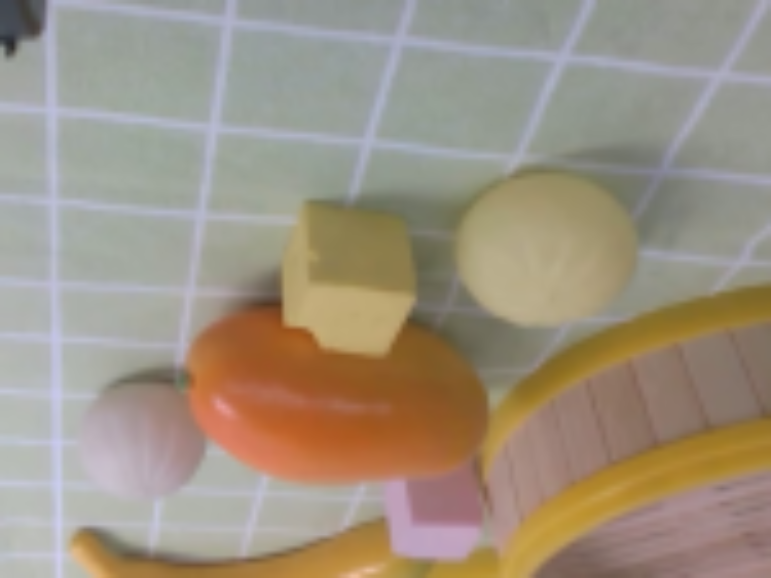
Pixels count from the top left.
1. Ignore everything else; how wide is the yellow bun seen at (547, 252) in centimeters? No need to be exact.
5
